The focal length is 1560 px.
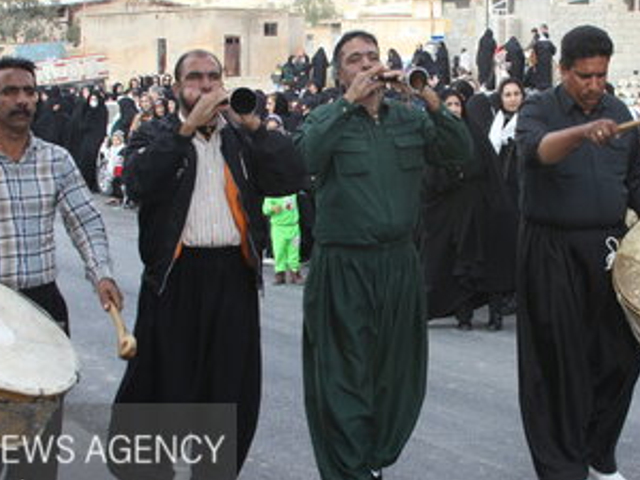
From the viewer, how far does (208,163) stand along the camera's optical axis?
619 cm

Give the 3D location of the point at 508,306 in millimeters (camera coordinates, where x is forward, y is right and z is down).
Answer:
(12419, 1509, 530)

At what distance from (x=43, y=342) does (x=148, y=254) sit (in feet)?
2.18

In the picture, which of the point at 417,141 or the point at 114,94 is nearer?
the point at 417,141

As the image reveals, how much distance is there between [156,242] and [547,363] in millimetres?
1826

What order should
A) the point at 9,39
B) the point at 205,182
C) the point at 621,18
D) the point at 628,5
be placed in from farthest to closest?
the point at 9,39 > the point at 628,5 > the point at 621,18 > the point at 205,182

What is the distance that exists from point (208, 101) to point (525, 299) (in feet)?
5.82

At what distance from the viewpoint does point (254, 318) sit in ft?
20.6

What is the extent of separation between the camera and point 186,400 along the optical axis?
6202 mm

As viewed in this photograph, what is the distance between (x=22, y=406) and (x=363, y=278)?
5.26 feet

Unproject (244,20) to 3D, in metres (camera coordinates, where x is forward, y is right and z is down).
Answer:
(57.83, -2.80, -8.13)

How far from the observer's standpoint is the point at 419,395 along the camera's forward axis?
6.53m

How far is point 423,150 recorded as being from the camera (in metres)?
6.61

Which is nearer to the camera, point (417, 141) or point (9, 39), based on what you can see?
point (417, 141)

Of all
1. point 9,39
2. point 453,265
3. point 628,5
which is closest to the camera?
point 453,265

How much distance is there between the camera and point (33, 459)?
588 cm

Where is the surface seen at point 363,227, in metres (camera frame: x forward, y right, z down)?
(6.37, 0.18, -0.05)

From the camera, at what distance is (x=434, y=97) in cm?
642

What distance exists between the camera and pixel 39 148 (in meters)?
6.12

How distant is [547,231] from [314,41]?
5559 cm

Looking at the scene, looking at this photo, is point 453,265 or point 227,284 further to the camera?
point 453,265

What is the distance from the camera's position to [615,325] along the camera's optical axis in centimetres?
678

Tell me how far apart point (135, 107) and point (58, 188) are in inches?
845
